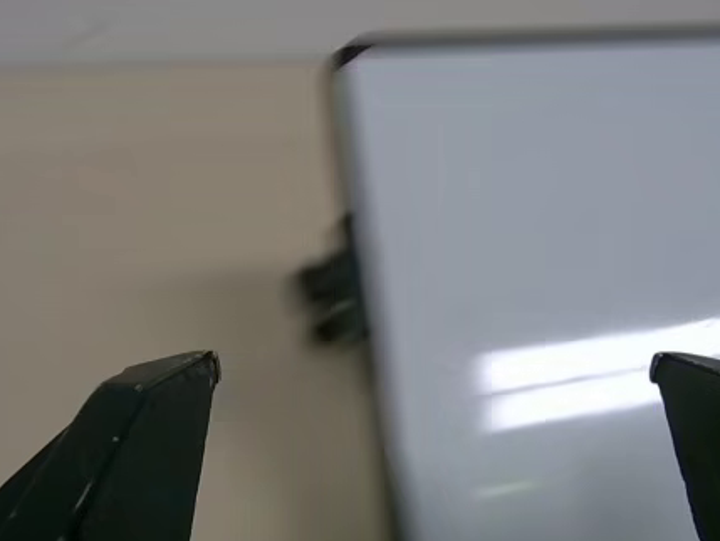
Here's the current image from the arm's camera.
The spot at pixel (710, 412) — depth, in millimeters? 86 millimeters.
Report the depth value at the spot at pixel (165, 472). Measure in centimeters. 8.1 centimeters.
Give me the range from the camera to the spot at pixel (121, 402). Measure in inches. 3.0 inches.
